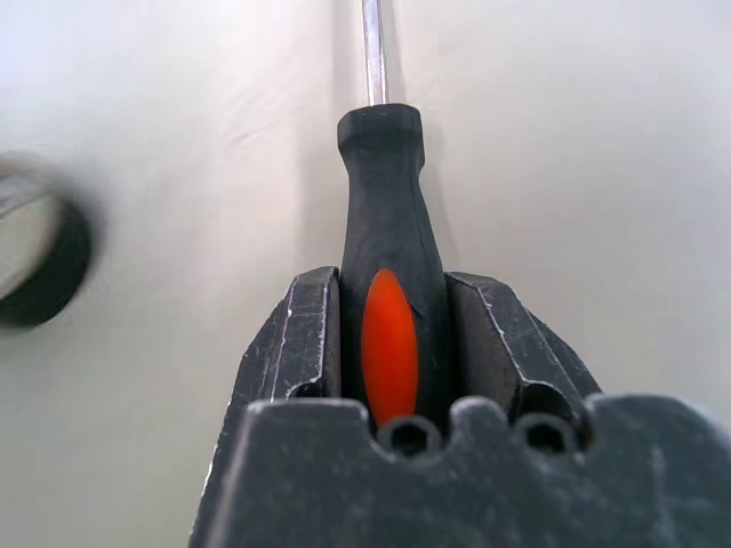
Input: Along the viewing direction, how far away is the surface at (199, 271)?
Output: about 0.113 m
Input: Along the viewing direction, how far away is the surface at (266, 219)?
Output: about 0.117 m
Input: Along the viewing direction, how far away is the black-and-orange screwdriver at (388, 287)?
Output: about 0.083 m
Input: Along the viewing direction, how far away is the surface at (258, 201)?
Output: about 0.120 m
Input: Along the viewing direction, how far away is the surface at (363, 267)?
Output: about 0.088 m
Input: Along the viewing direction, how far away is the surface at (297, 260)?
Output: about 0.112 m
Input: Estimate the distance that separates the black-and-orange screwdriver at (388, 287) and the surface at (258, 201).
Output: about 0.053 m
